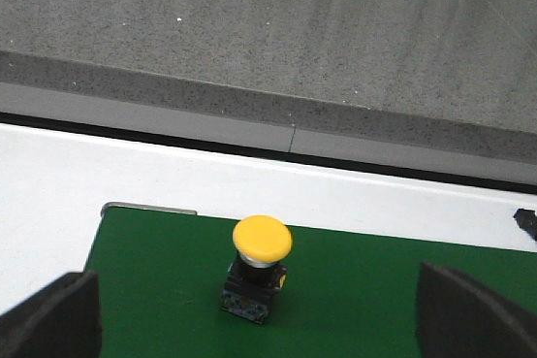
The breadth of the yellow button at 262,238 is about 3.8 centimetres.
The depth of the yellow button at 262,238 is 29.9 centimetres.
